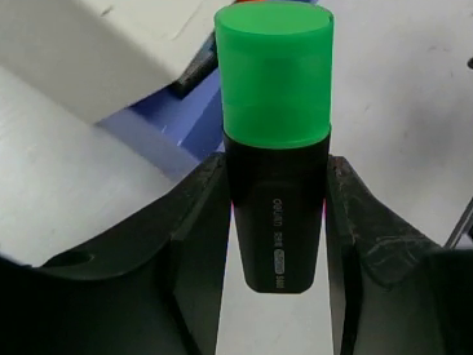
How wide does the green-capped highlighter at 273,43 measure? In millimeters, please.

27

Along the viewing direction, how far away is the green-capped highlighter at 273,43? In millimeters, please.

109

